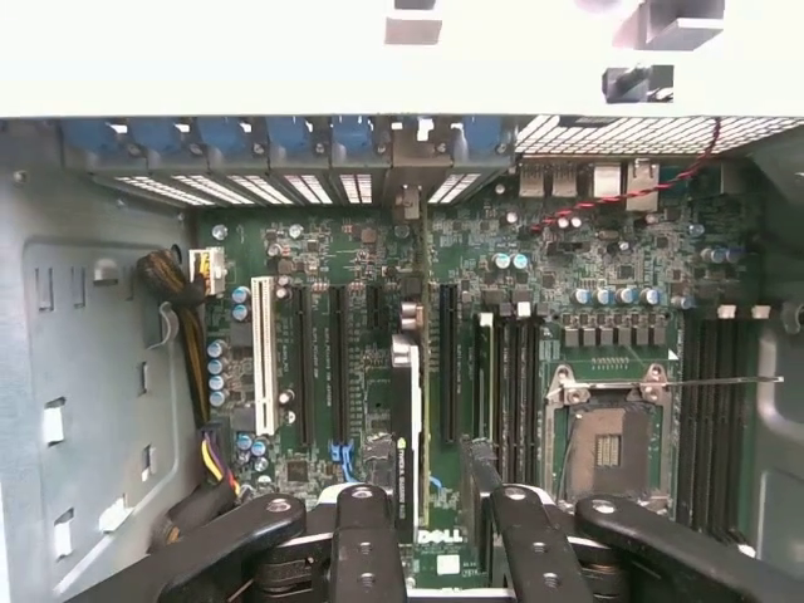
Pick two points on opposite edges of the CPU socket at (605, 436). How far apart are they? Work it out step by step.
Actual size ≈ 7.7 cm
Opposite edges: (545, 436), (670, 436)
Size in the image = 670 - 545 = 125 px
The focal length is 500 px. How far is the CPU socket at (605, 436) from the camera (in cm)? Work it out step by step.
Distance from the camera = focal length * actual size / size in the image = 500 * 7.7 / 125 = 30.8 cm
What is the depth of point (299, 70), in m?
0.124
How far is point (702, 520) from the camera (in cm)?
29.7
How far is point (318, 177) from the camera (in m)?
0.185
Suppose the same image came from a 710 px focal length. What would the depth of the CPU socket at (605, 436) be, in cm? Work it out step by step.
Distance from the camera = focal length * actual size / size in the image = 710 * 7.7 / 125 = 43.7 cm
